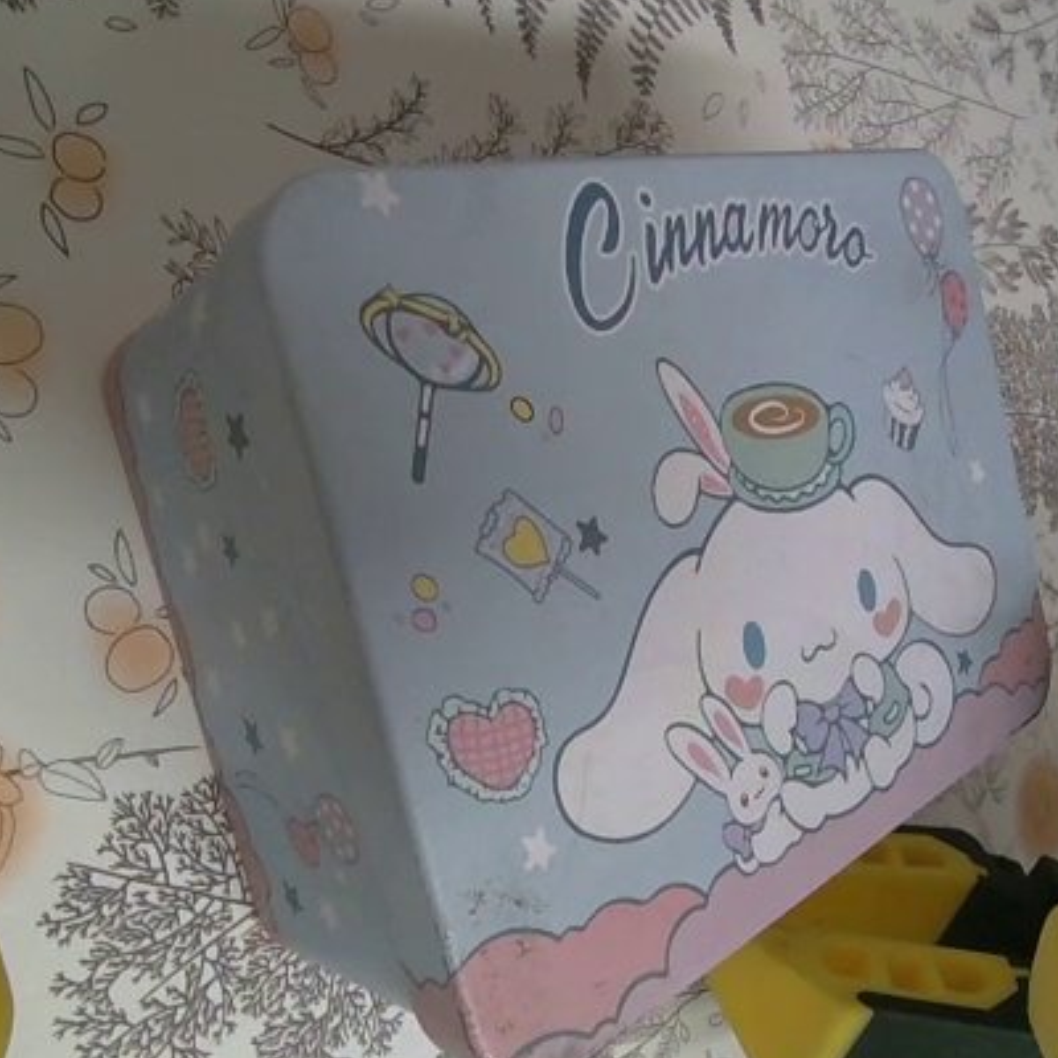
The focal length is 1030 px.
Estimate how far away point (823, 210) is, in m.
0.192
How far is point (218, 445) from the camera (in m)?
0.151
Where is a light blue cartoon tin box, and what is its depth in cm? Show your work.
Pixel: (580, 493)
Endpoints: (511, 165), (674, 993)
Size in the image = sqrt((674 - 511)^2 + (993 - 165)^2) = 844 px
True size ≈ 12.6 cm
Depth = focal length * true size / size in the image = 1030 * 12.6 / 844 = 15.4 cm
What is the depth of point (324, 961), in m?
0.175
